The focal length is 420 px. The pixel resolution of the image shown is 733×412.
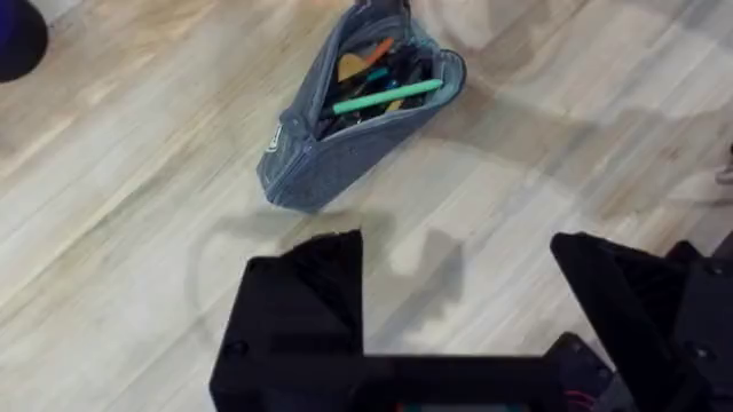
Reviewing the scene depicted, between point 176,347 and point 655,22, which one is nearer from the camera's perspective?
point 176,347

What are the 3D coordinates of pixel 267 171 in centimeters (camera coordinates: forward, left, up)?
(38.8, 8.9, 3.7)

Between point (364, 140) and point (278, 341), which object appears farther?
point (364, 140)

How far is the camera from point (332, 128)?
1.298 feet

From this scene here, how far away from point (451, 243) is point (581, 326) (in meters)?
0.172

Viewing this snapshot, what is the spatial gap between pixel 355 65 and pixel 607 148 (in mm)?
305

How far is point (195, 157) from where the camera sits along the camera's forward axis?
1.406ft

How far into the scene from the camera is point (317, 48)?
452 millimetres

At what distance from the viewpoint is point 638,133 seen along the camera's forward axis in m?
0.487

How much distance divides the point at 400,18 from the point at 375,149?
0.138 meters

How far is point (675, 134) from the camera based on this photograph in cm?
49.2

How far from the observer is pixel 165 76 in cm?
43.2

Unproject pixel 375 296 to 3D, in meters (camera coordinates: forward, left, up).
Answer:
(0.437, -0.013, -0.091)

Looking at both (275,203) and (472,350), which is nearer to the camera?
(275,203)

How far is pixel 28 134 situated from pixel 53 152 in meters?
0.030

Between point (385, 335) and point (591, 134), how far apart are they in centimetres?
32.7

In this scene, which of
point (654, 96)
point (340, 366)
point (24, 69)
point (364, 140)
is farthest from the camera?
point (654, 96)

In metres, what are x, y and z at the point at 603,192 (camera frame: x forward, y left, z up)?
(0.476, -0.274, 0.020)

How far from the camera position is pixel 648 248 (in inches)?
18.75

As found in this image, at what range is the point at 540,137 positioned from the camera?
0.473m

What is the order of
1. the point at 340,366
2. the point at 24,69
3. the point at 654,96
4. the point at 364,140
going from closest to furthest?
the point at 340,366 < the point at 364,140 < the point at 24,69 < the point at 654,96

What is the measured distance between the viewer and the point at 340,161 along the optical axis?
38.5cm

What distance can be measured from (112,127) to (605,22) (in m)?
0.562
